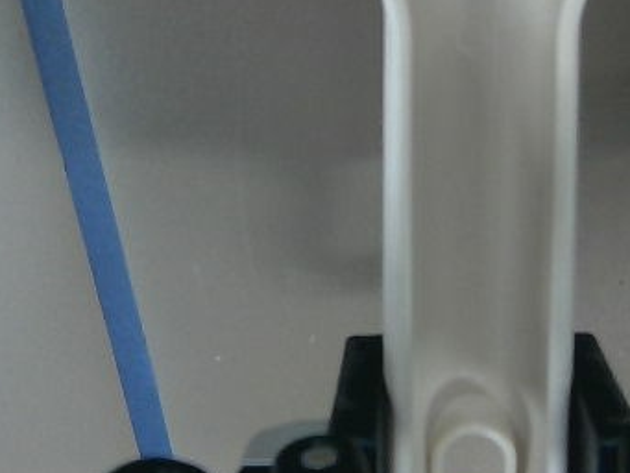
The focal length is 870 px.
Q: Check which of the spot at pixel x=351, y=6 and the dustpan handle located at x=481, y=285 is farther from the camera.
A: The spot at pixel x=351, y=6
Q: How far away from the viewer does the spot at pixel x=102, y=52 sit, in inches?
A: ~8.4in
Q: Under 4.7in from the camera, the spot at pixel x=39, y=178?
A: No
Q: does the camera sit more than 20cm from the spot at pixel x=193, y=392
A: Yes
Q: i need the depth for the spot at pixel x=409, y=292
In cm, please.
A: ~15.2cm
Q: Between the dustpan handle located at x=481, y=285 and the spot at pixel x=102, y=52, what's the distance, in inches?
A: ~4.4in
